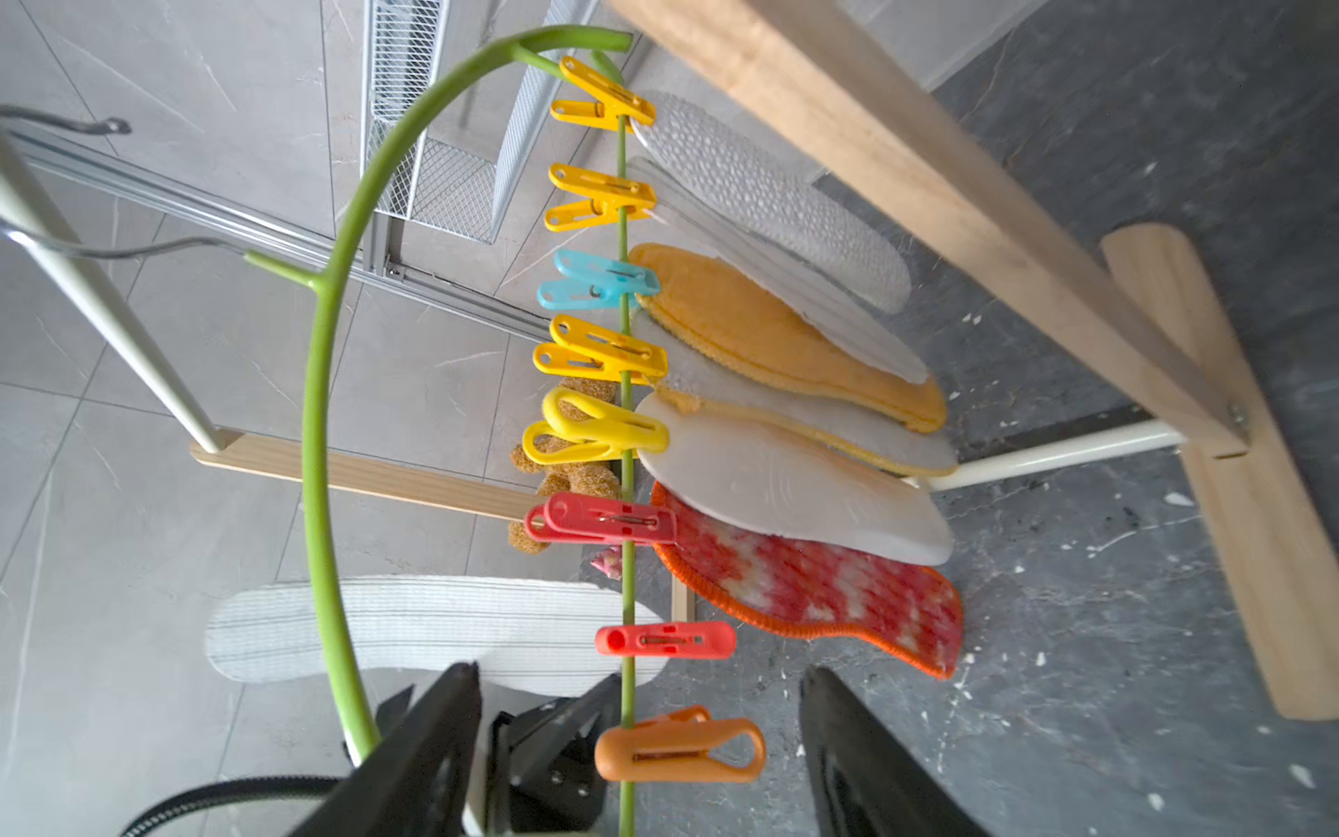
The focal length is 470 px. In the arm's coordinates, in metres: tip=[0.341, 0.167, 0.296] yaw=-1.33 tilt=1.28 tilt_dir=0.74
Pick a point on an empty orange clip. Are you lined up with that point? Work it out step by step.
Empty orange clip: pixel (681, 748)
Spot straight below the gripper: (1151, 710)
Gap right in the image ≈ -0.057 m
Gap up in the image ≈ -0.013 m
Image right, in the arm's axes = (cos(yaw), sin(yaw)) = (cos(-1.33), sin(-1.33)) = (0.238, -0.971)
Image up, in the arm's axes = (-sin(yaw), cos(yaw)) = (0.971, 0.238)
Move = gap right × image right + gap up × image up = -0.057 × (0.238, -0.971) + (-0.013) × (0.971, 0.238) = (-0.026, 0.052) m
New position = tip + move = (0.341, 0.167) + (-0.026, 0.052) = (0.315, 0.219) m
Distance to move = √((-0.026)² + 0.052²) = 0.058 m
Lined up (within 0.02 m)? 0.058 ≥ 0.02, so no
